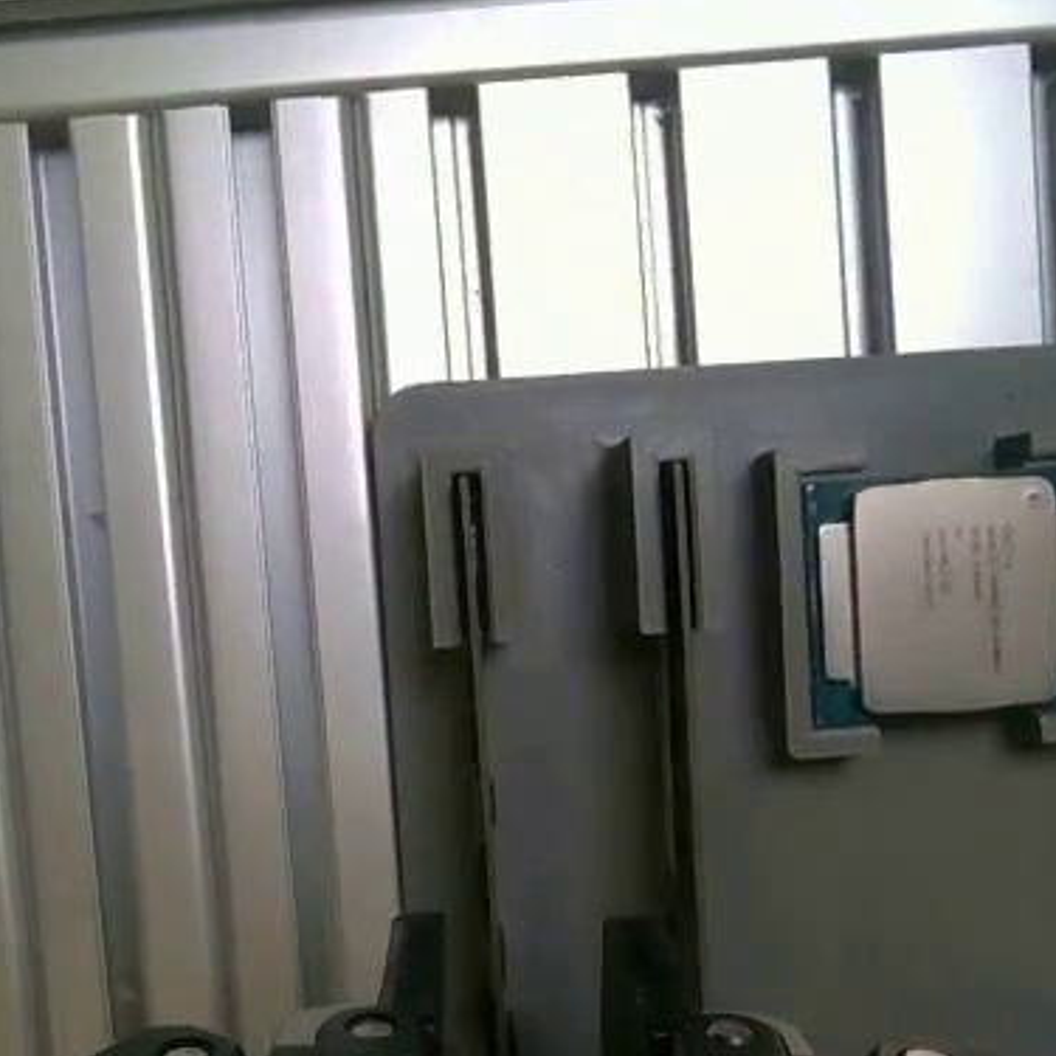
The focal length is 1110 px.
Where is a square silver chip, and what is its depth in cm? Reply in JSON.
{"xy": [956, 556], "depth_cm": 20.1}
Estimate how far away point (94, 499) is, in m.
0.23
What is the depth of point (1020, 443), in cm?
20.6
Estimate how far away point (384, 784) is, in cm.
22.6
